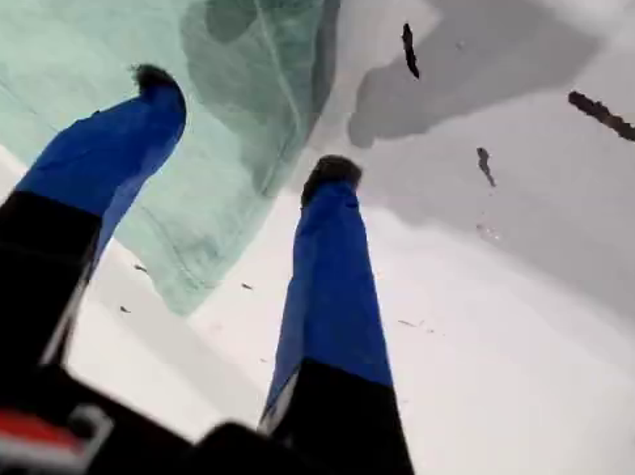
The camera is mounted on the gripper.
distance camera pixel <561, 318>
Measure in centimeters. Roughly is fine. Somewhere near 17 cm.
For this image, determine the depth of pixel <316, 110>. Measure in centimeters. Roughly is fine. I'd estimate 16 cm.
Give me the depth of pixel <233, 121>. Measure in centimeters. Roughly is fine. Roughly 17 cm.
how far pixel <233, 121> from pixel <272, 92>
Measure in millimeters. Roughly 18 mm in a straight line.
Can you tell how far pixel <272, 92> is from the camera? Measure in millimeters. Roughly 162 mm.
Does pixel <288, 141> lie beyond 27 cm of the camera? No.
